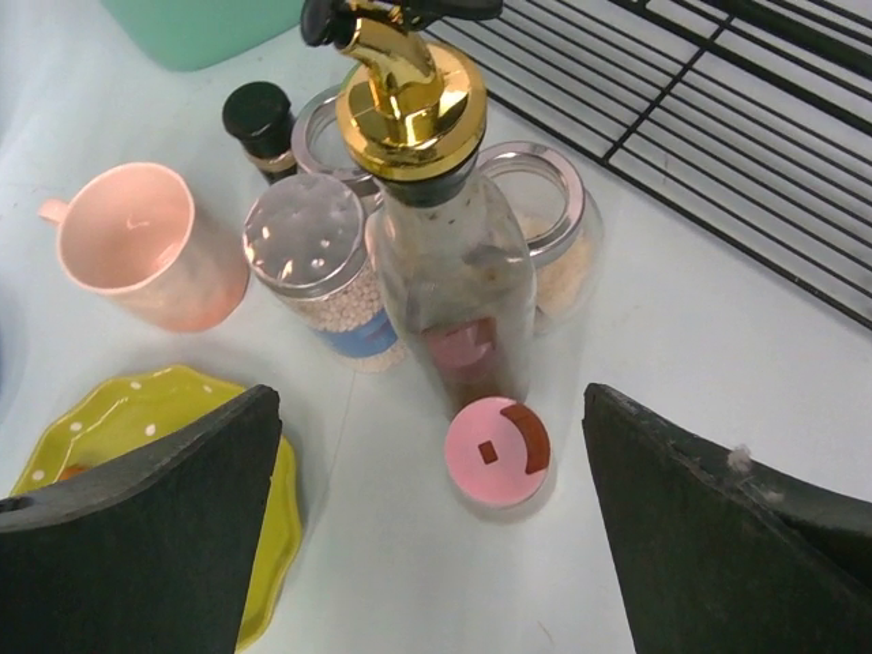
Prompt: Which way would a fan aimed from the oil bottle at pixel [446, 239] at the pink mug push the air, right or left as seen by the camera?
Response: left

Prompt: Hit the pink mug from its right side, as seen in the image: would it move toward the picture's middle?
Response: no

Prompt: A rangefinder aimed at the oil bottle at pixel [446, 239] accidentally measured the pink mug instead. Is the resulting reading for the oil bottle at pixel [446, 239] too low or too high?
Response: too high

